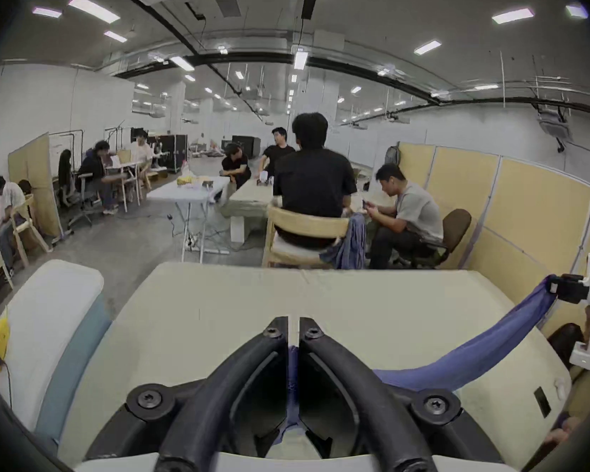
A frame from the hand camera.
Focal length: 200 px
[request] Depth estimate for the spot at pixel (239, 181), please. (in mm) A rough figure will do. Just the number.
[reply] 3045
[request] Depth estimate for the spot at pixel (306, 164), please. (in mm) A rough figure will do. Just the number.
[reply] 986
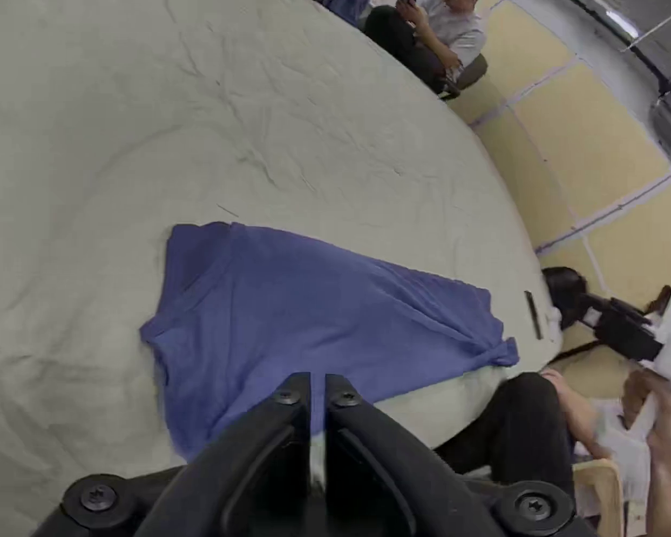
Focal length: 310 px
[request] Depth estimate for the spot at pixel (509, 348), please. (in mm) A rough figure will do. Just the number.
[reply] 507
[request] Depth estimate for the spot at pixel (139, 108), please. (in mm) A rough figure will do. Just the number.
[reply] 231
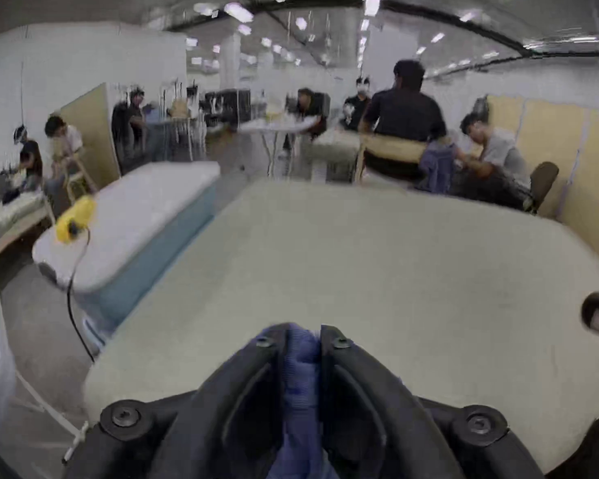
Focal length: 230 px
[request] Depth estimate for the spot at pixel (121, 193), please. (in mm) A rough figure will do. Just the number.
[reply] 607
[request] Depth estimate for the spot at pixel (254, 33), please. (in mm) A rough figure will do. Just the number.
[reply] 5579
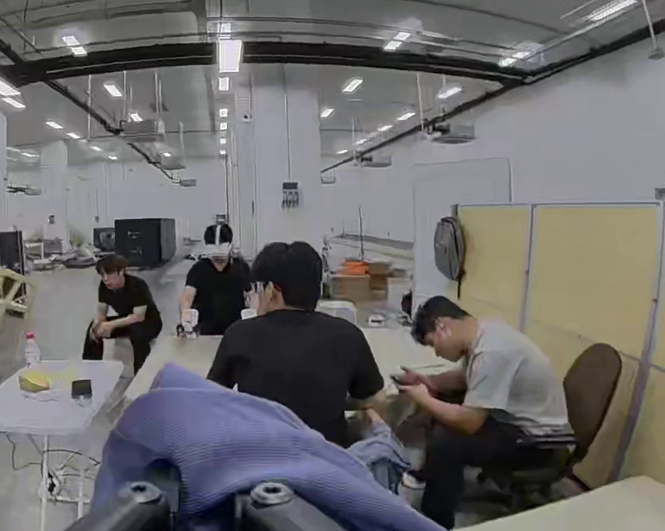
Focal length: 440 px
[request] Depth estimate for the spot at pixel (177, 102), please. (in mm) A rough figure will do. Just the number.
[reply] 7116
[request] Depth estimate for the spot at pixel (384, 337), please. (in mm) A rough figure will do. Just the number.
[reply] 2939
